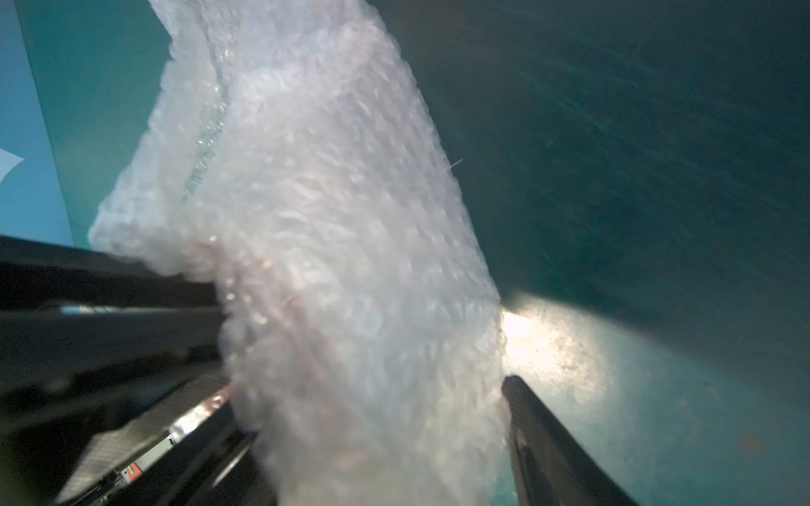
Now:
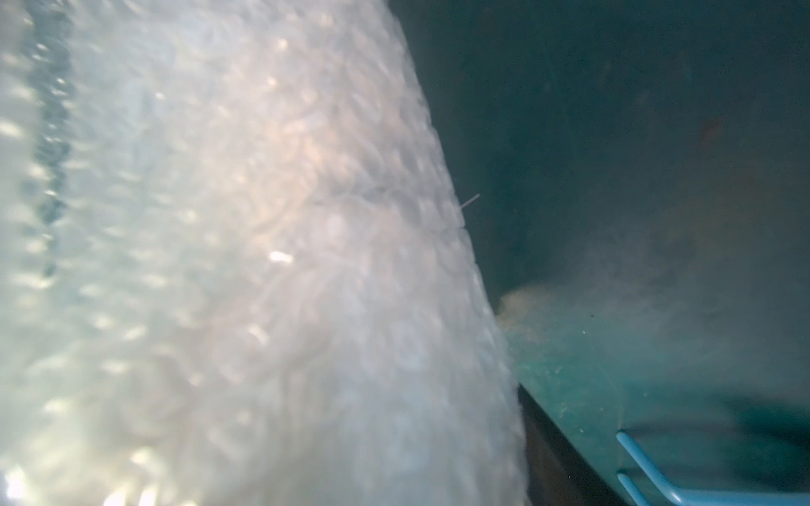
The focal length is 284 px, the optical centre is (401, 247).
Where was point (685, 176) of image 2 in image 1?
[721, 471]
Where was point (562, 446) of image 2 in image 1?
on the gripper
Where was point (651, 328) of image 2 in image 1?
out of view
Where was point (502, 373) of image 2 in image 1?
moved
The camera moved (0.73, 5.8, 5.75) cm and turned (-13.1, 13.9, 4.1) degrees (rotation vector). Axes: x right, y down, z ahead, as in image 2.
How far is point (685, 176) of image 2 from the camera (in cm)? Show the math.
In image 1: (721, 471)
Lens distortion: small, but non-square pixels can throw off triangulation
Depth by eye ~ 8.0 cm
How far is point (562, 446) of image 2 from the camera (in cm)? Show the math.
In image 1: it moves with the camera, so can't triangulate
Depth by eye ~ 6.7 cm
